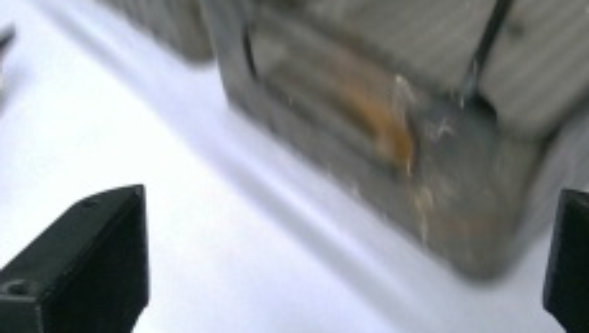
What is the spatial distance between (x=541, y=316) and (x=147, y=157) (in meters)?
0.172

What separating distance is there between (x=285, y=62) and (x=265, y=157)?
54 mm

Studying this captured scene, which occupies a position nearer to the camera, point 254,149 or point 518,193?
point 518,193

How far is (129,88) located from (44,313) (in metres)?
0.238

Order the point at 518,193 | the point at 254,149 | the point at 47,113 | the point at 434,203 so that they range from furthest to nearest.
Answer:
the point at 47,113 > the point at 254,149 > the point at 434,203 > the point at 518,193

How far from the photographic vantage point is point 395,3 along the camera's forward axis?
0.998 feet

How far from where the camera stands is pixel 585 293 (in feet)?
0.289

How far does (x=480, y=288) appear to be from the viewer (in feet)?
0.626

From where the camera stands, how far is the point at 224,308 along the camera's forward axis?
0.650 feet

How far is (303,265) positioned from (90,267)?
0.451 ft

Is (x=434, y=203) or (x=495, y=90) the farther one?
(x=495, y=90)

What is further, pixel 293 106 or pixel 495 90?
pixel 495 90

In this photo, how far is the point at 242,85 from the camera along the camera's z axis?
9.56 inches

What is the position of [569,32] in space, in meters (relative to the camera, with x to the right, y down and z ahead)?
(0.134, -0.066, 0.272)

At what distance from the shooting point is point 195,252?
0.215 m

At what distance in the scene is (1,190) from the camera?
0.249 meters

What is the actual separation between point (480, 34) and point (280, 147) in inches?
4.69

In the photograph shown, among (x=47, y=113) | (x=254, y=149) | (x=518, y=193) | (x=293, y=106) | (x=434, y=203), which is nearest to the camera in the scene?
(x=518, y=193)

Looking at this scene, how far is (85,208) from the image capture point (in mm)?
86

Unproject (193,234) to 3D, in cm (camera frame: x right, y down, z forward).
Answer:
(-4.0, 2.7, 22.1)

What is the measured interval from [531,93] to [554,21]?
55 mm

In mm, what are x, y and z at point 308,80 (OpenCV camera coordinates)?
(5, -30, 197)

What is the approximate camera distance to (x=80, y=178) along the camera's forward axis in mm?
249
